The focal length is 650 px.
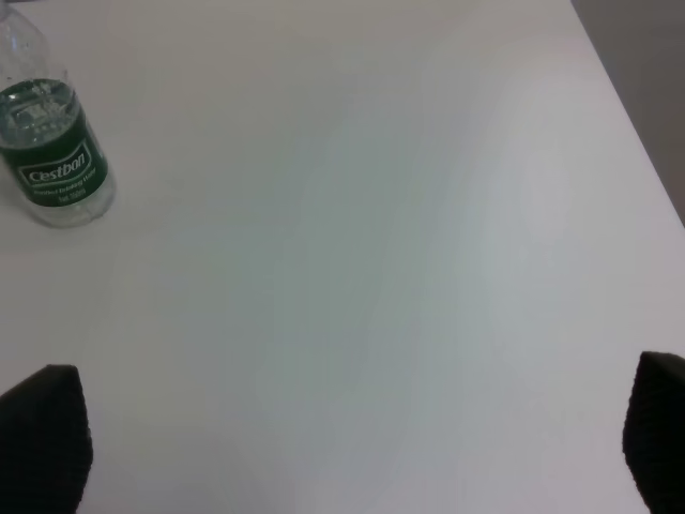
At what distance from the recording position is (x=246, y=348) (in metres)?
0.290

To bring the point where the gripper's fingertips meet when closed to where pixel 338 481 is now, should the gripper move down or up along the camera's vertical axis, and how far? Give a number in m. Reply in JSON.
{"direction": "down", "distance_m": 0.058}

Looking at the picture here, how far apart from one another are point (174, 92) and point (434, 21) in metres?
0.183

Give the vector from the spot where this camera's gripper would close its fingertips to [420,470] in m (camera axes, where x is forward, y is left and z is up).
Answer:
(0.140, -0.027, -0.055)

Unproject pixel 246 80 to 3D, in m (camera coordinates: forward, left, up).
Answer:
(0.405, 0.061, 0.109)

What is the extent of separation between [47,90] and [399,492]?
0.215 metres

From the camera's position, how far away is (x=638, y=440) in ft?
0.390

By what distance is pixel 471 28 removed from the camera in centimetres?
44.8

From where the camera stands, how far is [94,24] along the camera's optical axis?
43.4 cm

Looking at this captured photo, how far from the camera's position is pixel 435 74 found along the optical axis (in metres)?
0.415

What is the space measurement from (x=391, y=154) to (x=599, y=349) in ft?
0.500

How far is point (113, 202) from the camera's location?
0.340 m

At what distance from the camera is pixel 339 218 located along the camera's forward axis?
1.112ft

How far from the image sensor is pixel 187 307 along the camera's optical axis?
0.303 meters

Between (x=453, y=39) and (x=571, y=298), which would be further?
(x=453, y=39)

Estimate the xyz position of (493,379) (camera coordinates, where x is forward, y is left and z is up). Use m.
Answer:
(0.286, -0.065, -0.053)

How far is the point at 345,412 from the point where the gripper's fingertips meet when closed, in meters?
0.157

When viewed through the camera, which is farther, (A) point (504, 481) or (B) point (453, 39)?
(B) point (453, 39)

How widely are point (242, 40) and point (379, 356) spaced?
24.7 cm

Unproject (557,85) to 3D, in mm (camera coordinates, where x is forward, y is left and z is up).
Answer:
(413, -133, 108)

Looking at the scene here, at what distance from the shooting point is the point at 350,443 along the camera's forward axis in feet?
0.871

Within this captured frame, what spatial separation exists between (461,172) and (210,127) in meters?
0.146

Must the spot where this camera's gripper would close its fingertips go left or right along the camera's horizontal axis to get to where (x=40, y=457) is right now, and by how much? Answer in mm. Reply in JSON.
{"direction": "left", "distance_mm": 50}

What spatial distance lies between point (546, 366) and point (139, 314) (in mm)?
185
